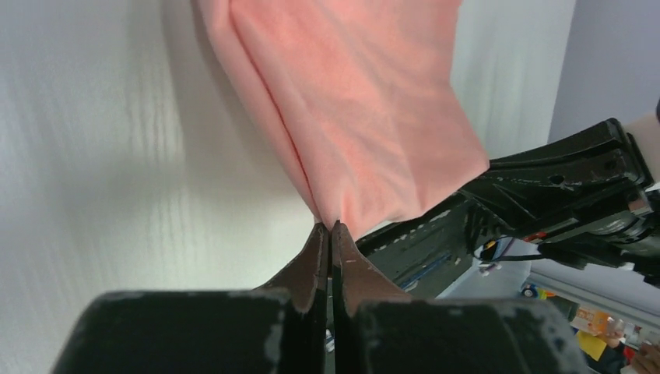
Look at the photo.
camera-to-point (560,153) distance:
10.5 inches
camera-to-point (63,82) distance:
4.9 inches
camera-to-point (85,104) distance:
5.2 inches
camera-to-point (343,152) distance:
7.1 inches
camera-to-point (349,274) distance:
3.4 inches
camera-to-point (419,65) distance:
10.2 inches
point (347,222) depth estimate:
6.0 inches
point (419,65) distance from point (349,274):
8.6 inches
